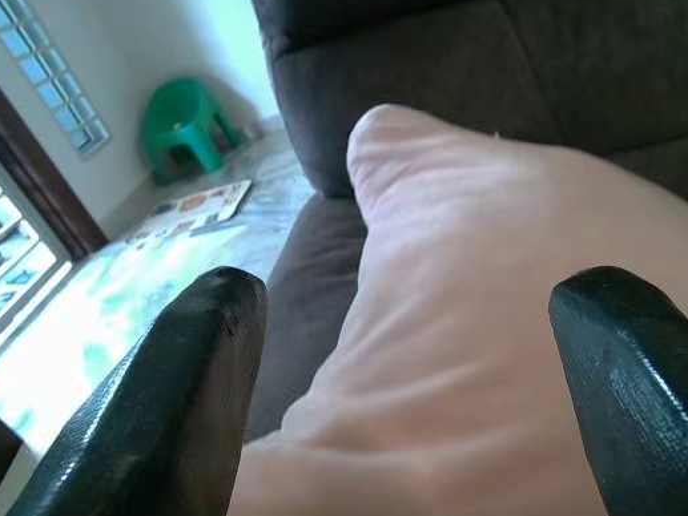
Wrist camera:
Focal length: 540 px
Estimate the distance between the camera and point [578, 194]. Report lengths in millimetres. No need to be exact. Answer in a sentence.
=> Judging by eye, point [578, 194] is 263 mm from the camera.
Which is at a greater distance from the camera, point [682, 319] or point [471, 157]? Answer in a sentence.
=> Comparing point [471, 157] and point [682, 319], the more distant object is point [471, 157].
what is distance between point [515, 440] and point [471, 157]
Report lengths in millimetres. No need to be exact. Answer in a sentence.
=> Between point [515, 440] and point [471, 157], the distance is 214 mm.
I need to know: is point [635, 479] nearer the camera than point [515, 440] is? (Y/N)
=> Y.
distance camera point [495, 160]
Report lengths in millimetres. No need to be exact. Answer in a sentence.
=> The distance from the camera to point [495, 160] comes out to 315 mm.
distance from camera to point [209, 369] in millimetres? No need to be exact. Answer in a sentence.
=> From where the picture was taken, point [209, 369] is about 70 mm away.
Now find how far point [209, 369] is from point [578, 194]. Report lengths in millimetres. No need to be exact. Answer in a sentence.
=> The segment joining point [578, 194] and point [209, 369] has a length of 239 mm.
